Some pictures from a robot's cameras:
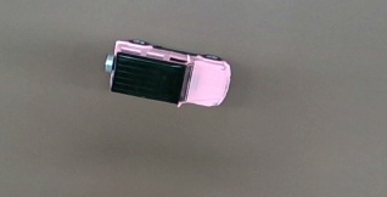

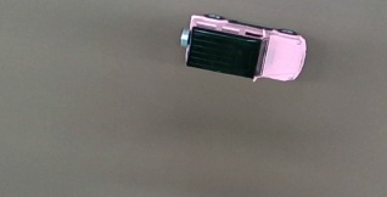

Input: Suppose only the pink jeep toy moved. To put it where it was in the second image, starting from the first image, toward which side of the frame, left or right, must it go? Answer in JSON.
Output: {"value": "right"}
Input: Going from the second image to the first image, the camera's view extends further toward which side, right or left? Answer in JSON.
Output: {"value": "right"}
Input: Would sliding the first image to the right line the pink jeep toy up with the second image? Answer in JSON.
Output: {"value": "yes"}
